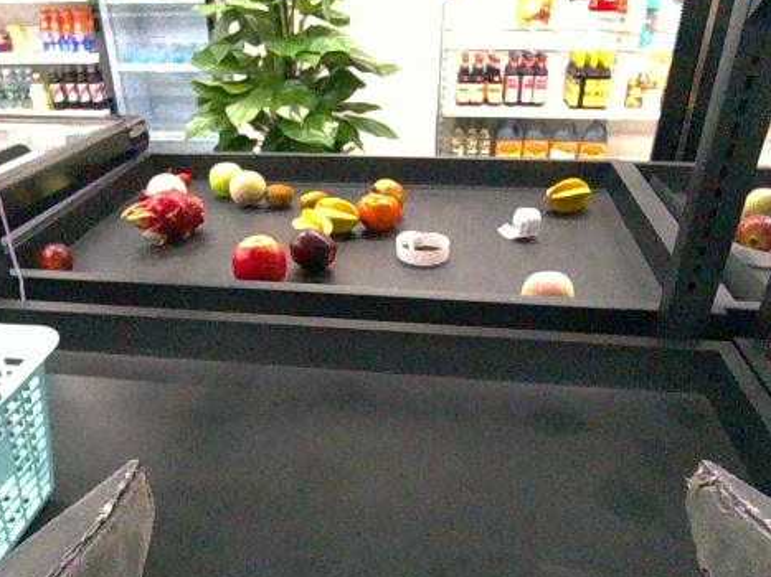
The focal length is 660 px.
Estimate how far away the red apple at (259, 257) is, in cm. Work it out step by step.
Physical size ≈ 8.7 cm
Opposite edges: (233, 256), (286, 259)
Apparent size = √((286 - 233)² + (259 - 256)²) = 53 px
Distance = focal length · physical size / apparent size = 660 · 8.7 / 53 = 108.3 cm
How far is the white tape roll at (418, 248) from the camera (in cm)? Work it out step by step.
Physical size ≈ 9.3 cm
Opposite edges: (397, 248), (448, 248)
Apparent size = 448 - 397 = 51 px
Distance = focal length · physical size / apparent size = 660 · 9.3 / 51 = 120.4 cm
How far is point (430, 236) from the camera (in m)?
1.224
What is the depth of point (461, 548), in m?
0.635
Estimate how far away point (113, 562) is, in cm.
8.4
